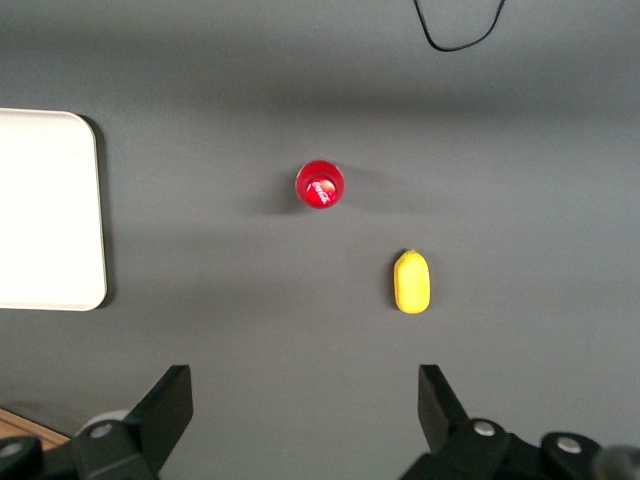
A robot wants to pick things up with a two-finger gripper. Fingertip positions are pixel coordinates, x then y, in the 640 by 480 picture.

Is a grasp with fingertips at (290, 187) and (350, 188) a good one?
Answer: Yes

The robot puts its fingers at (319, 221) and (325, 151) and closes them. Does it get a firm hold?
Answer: Yes

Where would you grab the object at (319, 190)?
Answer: [[288, 196], [352, 171]]

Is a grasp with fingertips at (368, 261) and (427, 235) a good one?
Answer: No

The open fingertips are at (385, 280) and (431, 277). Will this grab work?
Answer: Yes

